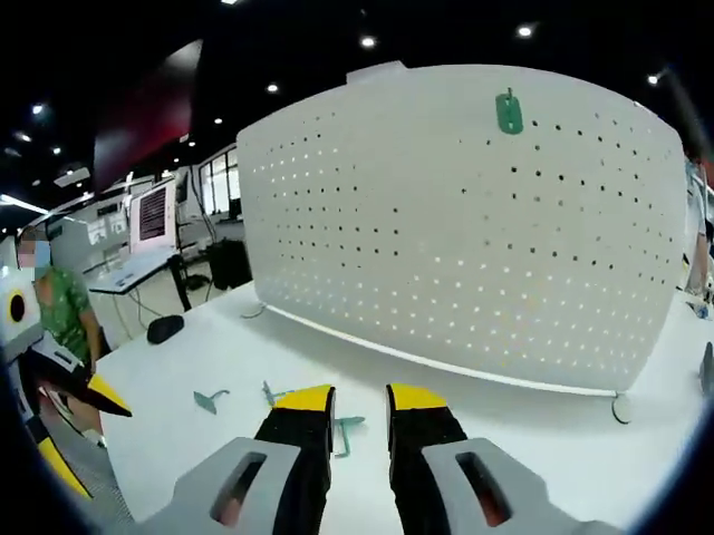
Input: distance camera the spot at pixel <335, 378>
Give it in m. Answer in a sentence.
Output: The depth is 0.290 m.
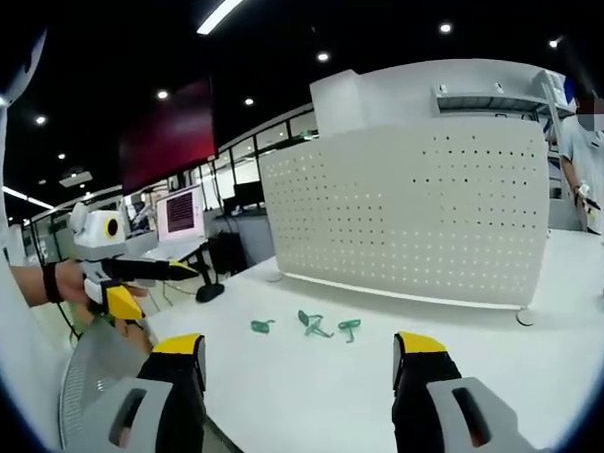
Input: distance camera the spot at pixel <351, 188>
Give it in m. Answer in a sentence.
Output: The depth is 0.444 m.
